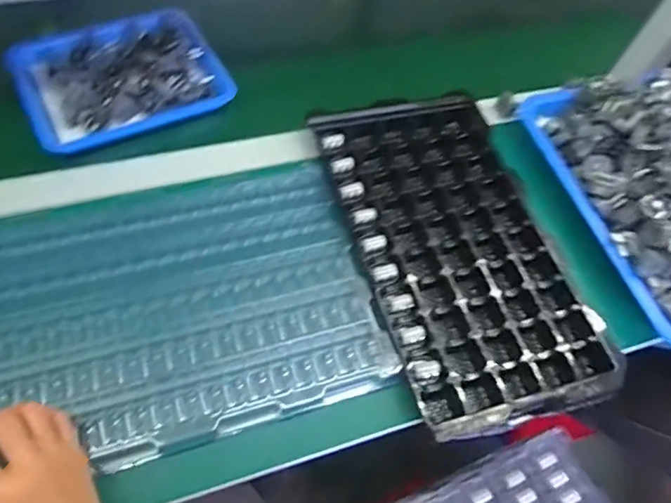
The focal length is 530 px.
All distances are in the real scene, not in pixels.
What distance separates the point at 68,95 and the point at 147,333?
0.301 metres

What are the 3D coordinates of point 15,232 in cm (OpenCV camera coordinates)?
(-30.3, -1.8, 48.7)

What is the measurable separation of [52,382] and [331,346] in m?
0.233

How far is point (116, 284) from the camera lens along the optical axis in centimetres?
47.0

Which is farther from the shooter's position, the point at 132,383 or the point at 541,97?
the point at 541,97

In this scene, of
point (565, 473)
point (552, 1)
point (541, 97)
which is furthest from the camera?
point (552, 1)

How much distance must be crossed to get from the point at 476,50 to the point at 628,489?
3.401ft

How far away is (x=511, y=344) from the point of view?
0.499m

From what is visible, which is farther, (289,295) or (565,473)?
(565,473)

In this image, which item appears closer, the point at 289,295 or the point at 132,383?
the point at 132,383

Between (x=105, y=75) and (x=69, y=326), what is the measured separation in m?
0.329

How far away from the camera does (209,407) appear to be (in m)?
0.433

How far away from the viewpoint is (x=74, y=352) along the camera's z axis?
0.437m

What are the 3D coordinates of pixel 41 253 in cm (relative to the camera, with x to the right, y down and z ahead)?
(-27.2, 0.2, 47.6)

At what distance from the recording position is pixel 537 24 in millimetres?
1073

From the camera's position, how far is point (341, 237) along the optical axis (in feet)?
1.726

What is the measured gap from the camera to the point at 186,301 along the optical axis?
0.470 m

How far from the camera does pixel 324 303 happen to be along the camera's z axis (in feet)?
1.620

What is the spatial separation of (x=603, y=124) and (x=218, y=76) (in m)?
0.445

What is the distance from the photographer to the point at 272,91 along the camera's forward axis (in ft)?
3.294

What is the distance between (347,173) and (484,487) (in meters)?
0.355

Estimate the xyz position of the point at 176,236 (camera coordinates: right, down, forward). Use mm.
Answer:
(-153, -14, 501)

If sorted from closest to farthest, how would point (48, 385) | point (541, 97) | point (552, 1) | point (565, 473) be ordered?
point (48, 385)
point (565, 473)
point (541, 97)
point (552, 1)
